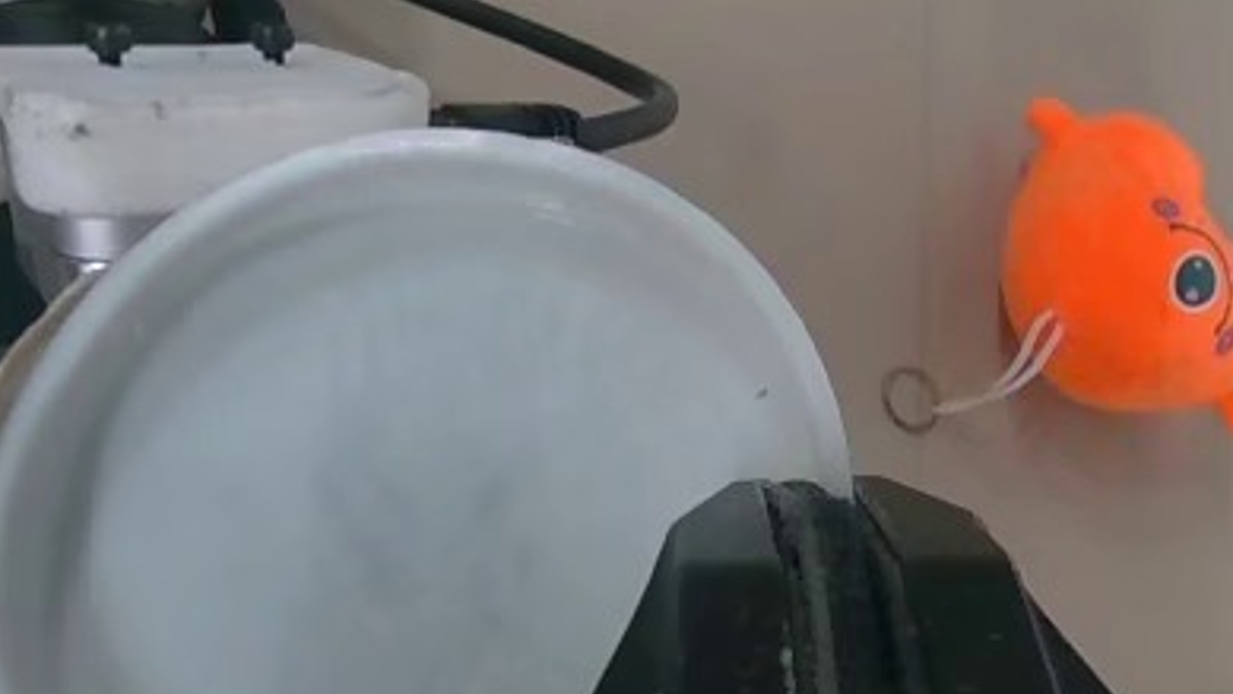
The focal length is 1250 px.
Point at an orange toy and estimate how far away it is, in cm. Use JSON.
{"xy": [1136, 305], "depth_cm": 31.4}
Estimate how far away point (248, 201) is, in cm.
9.3
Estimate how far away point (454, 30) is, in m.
0.29
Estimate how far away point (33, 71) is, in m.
0.15
